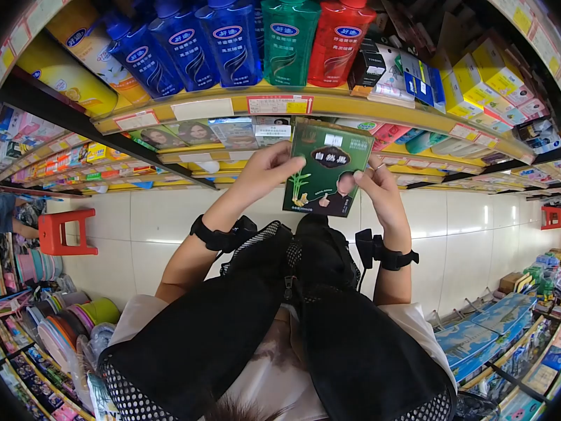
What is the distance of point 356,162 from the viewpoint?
26.1 cm

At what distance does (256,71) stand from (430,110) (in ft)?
0.93

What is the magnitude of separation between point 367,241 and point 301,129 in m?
0.20

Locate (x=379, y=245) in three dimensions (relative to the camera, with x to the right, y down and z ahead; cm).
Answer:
(15.8, 5.7, 31.9)

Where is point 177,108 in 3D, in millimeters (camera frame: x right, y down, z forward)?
(-155, -153, 273)

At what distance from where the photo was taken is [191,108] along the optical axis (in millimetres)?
279

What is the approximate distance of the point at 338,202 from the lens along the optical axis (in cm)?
30.1

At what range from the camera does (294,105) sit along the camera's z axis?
0.948 feet

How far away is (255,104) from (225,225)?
178mm

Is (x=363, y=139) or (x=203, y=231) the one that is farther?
(x=203, y=231)

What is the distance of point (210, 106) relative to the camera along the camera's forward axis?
0.28 meters

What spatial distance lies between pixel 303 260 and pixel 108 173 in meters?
0.90

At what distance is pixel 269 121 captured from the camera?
44.8 cm

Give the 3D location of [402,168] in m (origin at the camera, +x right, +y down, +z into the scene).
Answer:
(0.520, -0.180, 0.804)

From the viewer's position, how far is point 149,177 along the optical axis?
0.80m

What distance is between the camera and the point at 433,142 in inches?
17.10

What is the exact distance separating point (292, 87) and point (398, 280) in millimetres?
334

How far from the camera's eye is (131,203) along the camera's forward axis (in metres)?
1.23

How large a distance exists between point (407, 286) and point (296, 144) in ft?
0.94
